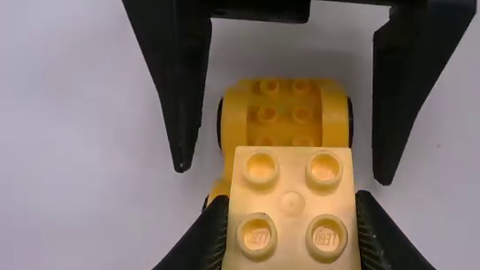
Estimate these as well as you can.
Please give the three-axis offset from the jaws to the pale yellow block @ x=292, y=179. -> Left 0.0 cm, then up 1.0 cm, then forward 0.3 cm
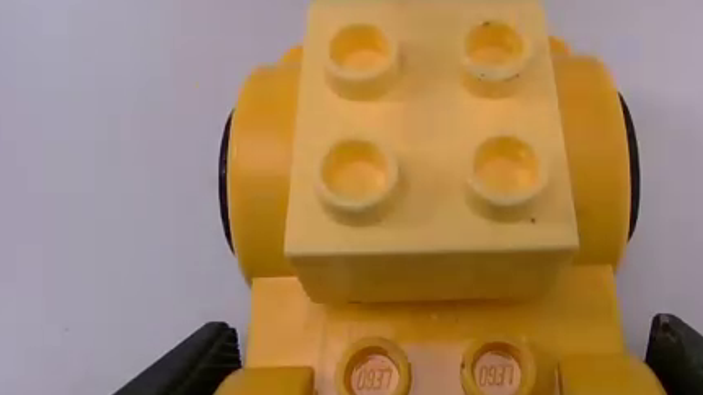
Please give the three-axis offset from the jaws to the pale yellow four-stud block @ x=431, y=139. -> Left 0.1 cm, then up 3.7 cm, then back 0.2 cm
